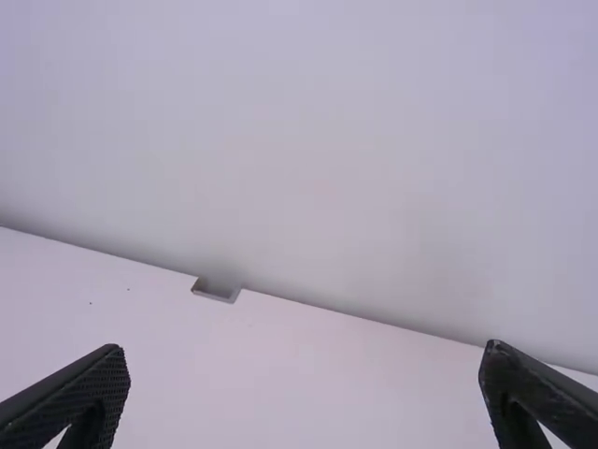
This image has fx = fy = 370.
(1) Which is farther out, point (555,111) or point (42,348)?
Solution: Point (42,348), by depth.
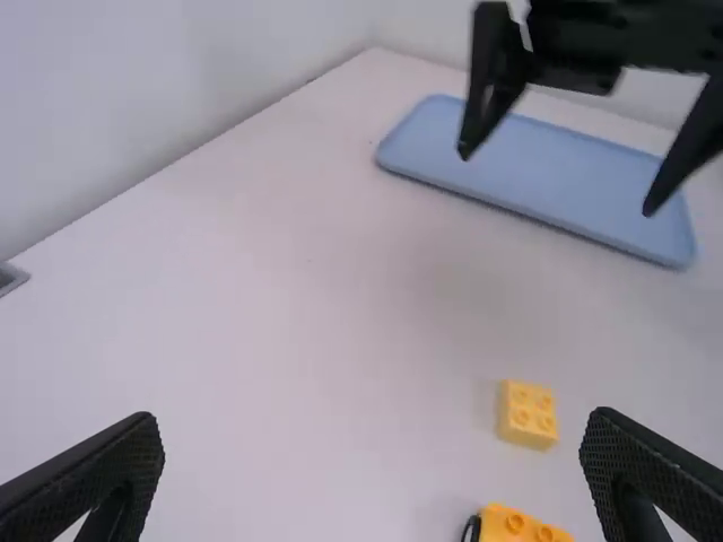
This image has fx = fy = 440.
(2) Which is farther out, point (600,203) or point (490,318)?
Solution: Point (600,203), by depth.
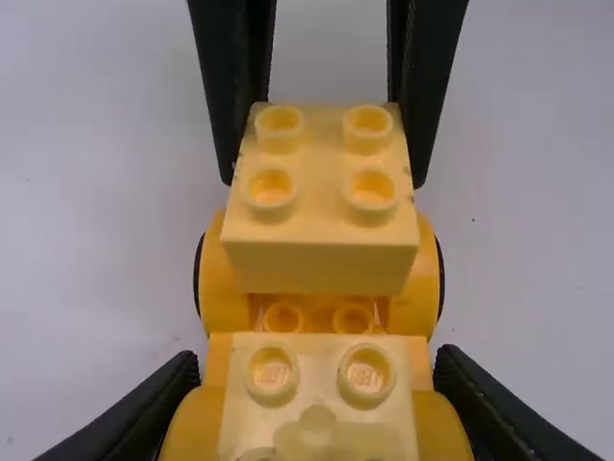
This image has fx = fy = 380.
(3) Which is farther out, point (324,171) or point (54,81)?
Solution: Point (54,81), by depth.
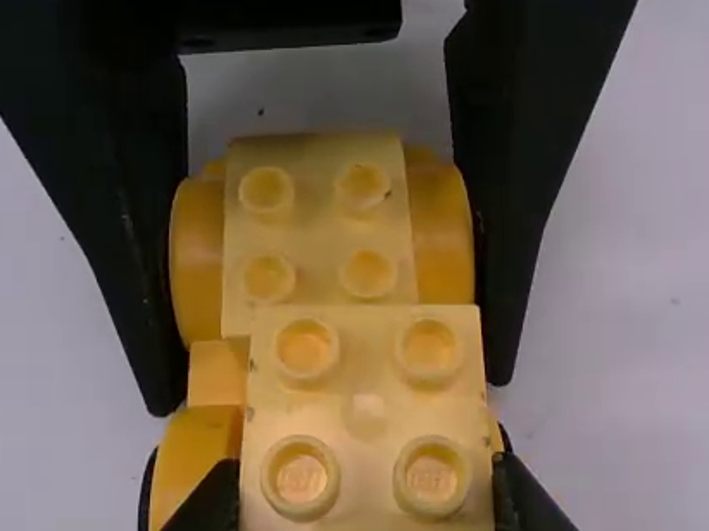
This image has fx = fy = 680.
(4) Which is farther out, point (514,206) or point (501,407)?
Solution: Point (501,407), by depth.
